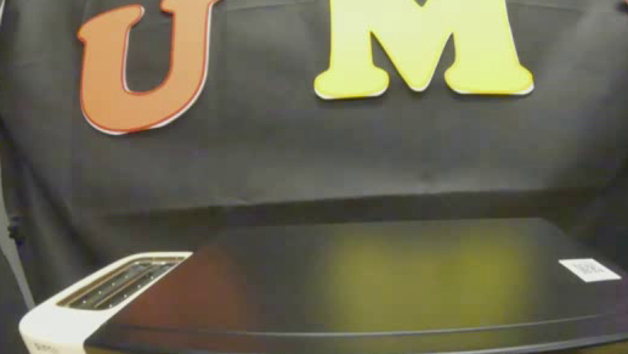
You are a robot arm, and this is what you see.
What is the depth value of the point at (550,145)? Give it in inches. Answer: Its depth is about 20.8 inches.
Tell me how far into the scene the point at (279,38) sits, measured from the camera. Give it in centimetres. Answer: The camera is 60.4 centimetres from the point at (279,38).
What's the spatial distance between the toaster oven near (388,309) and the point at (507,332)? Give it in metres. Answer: I'd say 0.060 metres.
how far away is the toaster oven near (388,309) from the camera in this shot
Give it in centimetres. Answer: It's about 17.5 centimetres away.
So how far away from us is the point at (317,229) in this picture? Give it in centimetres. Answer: The camera is 36.1 centimetres from the point at (317,229).
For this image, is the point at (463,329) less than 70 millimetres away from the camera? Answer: No.
